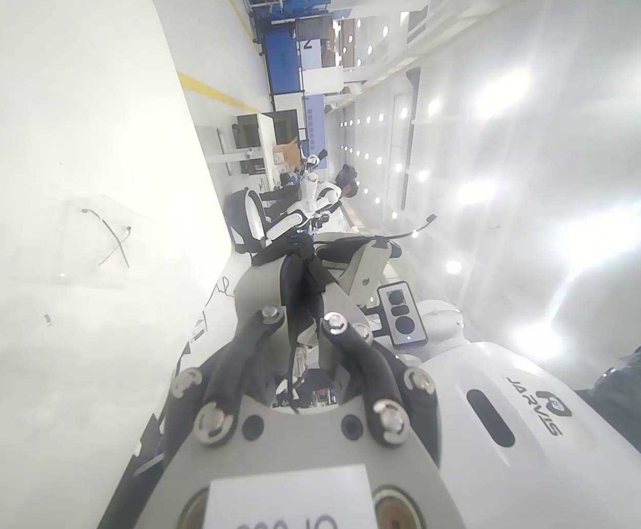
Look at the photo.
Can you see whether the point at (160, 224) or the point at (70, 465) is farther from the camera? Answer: point at (160, 224)
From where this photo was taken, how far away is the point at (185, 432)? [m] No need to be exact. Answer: 0.06
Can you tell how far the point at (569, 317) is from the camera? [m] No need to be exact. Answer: 3.34
